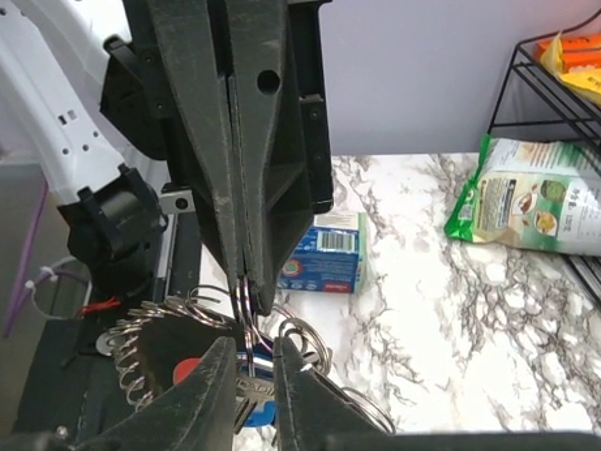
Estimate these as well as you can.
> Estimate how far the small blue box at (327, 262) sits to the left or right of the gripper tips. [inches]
The lateral shift required before the jaws line up with the small blue box at (327, 262) is 2.6in right.
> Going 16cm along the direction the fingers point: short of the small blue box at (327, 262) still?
Yes
